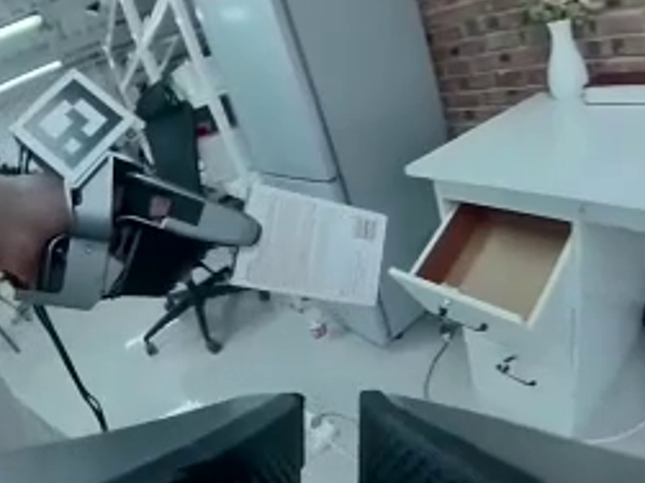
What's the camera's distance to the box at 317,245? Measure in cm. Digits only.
33.3

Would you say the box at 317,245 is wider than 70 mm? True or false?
true

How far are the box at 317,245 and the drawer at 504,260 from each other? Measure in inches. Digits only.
27.6

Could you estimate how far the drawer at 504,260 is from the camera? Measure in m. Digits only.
0.858

